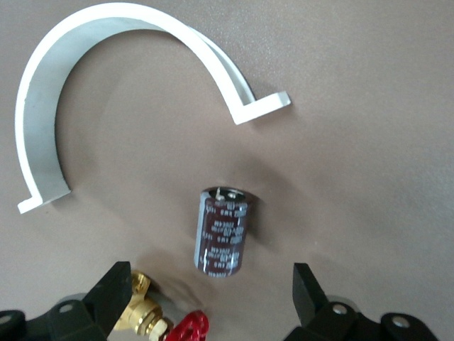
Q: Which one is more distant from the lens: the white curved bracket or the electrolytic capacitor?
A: The white curved bracket.
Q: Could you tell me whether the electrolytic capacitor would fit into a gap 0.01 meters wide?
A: No.
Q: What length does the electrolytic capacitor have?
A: 0.053 meters.
